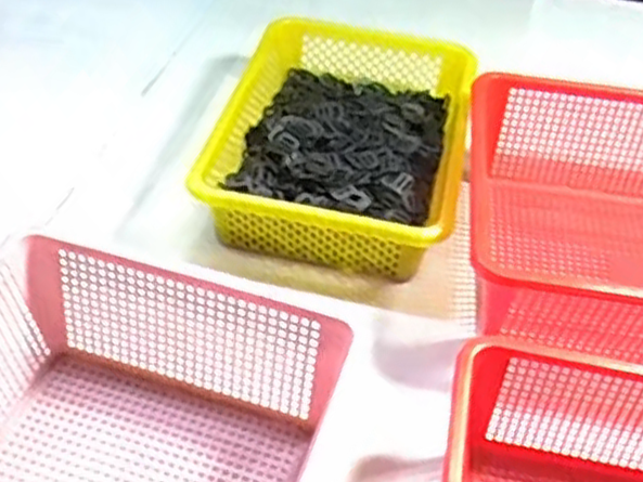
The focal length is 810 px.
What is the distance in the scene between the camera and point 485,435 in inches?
26.76

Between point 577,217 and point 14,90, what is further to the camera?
point 14,90

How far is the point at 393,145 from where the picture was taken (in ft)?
2.93

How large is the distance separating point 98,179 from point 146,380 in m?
0.29

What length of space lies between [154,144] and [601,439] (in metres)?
0.57

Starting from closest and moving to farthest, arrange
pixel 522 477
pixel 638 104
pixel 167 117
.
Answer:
pixel 522 477 < pixel 638 104 < pixel 167 117

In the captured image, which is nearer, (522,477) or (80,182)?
(522,477)

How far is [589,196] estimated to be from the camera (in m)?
0.92

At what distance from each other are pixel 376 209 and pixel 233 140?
0.17 meters

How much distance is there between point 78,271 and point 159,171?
0.839 feet

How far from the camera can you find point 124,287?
2.165 feet

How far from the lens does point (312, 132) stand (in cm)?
89.6

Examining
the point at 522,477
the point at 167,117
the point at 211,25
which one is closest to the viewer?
the point at 522,477

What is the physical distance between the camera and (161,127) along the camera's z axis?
947mm

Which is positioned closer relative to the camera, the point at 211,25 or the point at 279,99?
the point at 279,99

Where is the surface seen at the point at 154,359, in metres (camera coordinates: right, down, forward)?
(-0.144, 0.102, 0.696)

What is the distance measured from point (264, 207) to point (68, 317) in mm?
202

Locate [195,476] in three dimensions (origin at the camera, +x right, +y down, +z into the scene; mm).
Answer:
(-100, 187, 638)

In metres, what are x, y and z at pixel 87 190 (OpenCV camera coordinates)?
(-0.255, -0.055, 0.881)

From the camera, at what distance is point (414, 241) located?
74.5 cm

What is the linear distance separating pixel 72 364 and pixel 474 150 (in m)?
0.44

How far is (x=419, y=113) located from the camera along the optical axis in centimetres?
94.6

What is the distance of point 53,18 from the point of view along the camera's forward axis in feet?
3.60
